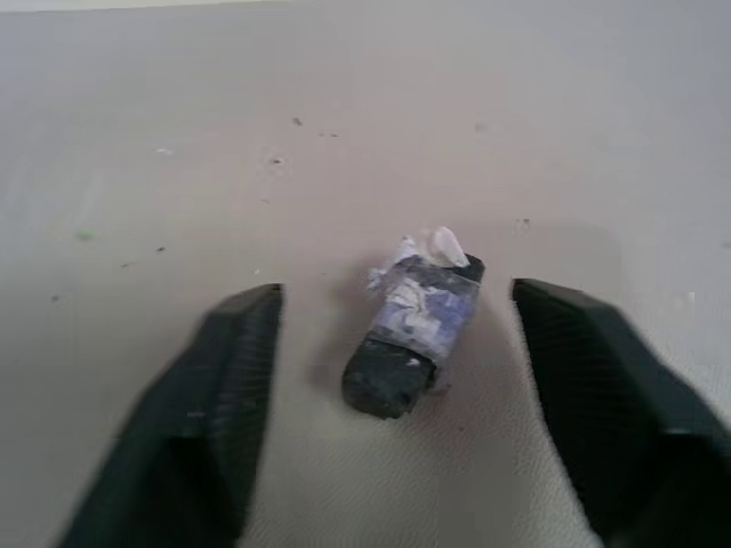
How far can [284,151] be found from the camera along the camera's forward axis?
0.465 ft

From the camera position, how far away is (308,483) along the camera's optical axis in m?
0.088

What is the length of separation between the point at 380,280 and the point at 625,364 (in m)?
0.054

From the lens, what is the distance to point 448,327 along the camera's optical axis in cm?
9.2

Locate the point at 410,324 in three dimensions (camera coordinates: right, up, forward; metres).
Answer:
(0.010, -0.010, 0.091)

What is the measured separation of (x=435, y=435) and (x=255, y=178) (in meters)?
0.090

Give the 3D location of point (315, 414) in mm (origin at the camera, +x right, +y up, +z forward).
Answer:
(-9, -30, 96)

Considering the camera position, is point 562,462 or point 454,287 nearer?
point 562,462

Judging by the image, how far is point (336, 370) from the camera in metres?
0.102

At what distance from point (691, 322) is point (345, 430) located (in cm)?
8.7

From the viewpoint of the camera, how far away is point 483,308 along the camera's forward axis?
0.110m

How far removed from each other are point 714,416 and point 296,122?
135mm

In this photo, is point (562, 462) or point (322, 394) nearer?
point (562, 462)

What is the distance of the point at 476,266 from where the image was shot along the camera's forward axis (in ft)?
0.336

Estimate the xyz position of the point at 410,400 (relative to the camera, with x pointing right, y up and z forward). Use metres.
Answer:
(0.010, -0.024, 0.085)

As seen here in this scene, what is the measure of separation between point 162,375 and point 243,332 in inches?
0.54

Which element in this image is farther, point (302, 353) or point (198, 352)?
point (302, 353)

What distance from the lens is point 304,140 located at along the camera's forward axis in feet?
0.481

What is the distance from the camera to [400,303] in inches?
3.71

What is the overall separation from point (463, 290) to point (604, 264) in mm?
47

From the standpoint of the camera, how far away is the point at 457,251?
10.3cm
